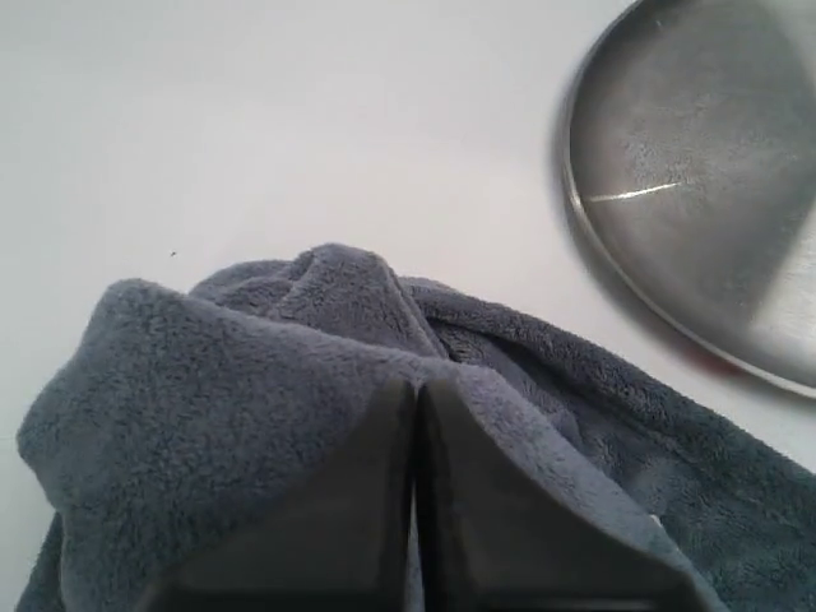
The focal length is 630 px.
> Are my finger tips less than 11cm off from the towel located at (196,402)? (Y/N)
Y
